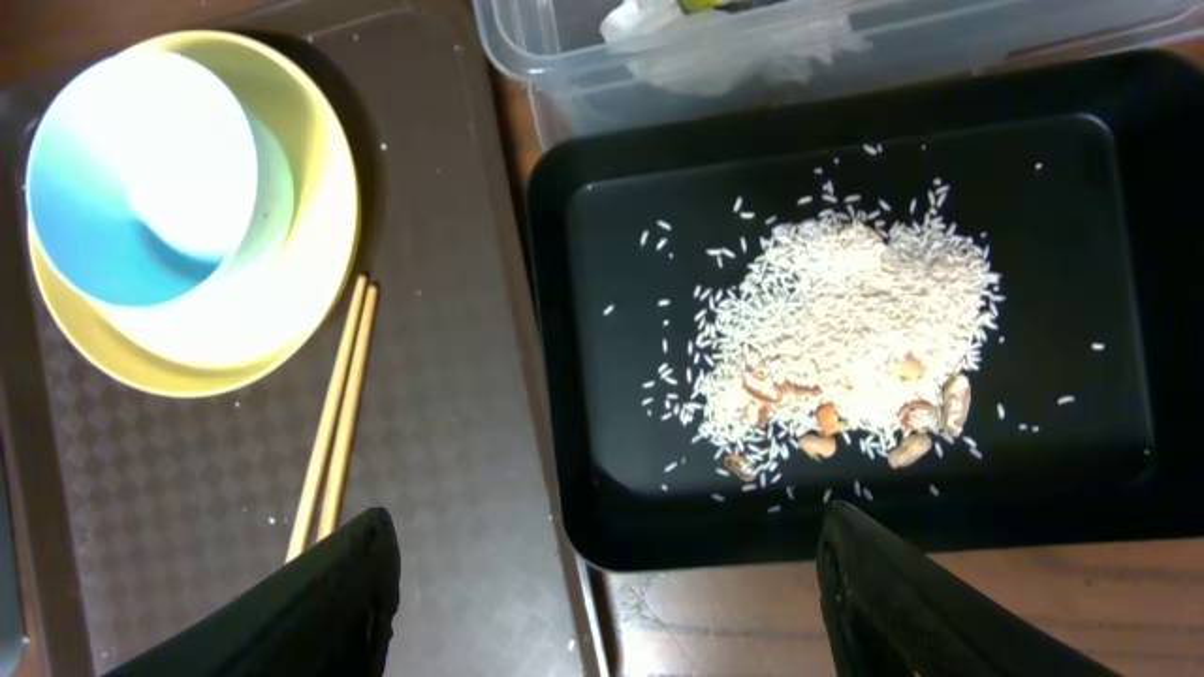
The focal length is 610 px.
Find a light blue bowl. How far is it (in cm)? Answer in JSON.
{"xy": [143, 168], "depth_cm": 32.2}
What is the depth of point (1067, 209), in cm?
26.9
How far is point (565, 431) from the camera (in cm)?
28.1
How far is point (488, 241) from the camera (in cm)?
30.4
